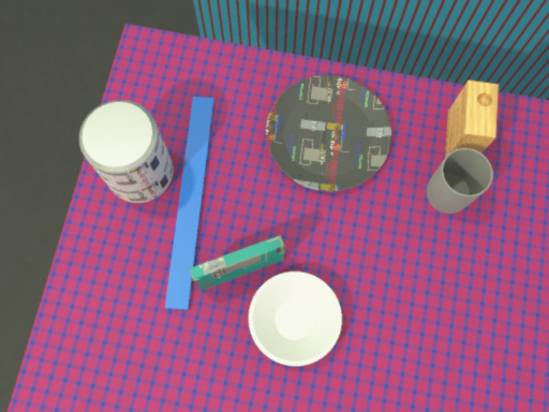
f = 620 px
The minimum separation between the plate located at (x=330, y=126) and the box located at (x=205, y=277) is 7.4 centimeters.
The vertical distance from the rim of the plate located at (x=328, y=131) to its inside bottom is 0.8 centimeters.
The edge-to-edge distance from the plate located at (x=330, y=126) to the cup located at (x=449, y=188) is 5.4 centimeters.
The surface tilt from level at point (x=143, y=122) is 1 deg.
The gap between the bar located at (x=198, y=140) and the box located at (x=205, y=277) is 0.5 centimeters.
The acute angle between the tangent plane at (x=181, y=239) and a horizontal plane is 0 deg.
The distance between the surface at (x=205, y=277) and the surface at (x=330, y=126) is 23.4 centimeters.
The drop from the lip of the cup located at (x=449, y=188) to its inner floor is 6.7 centimeters.
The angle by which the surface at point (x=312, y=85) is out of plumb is 66 deg.
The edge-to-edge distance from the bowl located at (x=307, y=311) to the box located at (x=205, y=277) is 1.7 centimeters.
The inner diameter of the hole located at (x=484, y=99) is 1.6 centimeters.
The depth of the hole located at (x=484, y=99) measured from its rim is 0.9 centimeters.
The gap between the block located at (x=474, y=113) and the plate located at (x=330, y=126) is 6.4 centimeters.
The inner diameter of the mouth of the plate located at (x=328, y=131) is 13.7 centimeters.
